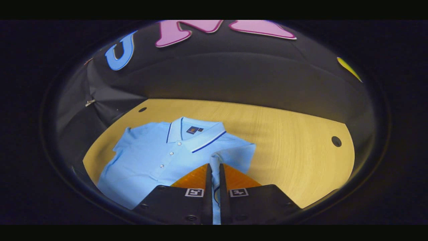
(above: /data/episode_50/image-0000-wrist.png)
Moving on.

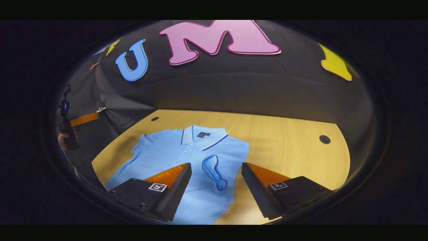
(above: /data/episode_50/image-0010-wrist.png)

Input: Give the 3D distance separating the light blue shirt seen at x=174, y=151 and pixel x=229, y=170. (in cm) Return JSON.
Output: {"result_cm": 19.9}
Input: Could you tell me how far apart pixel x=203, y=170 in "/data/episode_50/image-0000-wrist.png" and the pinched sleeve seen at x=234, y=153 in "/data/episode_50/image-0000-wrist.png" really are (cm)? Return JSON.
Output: {"result_cm": 10.5}
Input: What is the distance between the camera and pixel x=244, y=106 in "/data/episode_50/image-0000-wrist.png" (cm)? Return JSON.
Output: {"result_cm": 35.3}
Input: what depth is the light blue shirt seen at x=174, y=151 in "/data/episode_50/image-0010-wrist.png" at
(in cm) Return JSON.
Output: {"result_cm": 32.3}
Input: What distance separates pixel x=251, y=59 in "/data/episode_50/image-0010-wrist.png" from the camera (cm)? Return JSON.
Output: {"result_cm": 22.1}
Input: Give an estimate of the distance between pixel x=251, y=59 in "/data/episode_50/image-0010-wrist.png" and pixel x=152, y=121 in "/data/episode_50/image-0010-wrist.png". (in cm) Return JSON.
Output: {"result_cm": 60.9}
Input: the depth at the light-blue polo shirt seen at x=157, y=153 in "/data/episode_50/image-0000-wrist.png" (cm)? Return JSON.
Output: {"result_cm": 23.4}
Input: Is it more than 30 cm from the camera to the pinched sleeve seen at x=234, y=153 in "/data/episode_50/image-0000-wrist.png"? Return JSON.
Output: {"result": false}
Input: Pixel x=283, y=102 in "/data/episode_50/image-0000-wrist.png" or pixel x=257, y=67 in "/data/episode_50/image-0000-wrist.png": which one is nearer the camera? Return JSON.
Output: {"result": "pixel x=257, y=67 in \"/data/episode_50/image-0000-wrist.png\""}
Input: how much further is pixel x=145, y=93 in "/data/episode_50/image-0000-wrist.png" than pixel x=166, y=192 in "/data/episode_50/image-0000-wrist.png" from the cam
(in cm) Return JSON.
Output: {"result_cm": 41.1}
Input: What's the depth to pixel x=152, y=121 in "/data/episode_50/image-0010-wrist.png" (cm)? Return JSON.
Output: {"result_cm": 52.2}
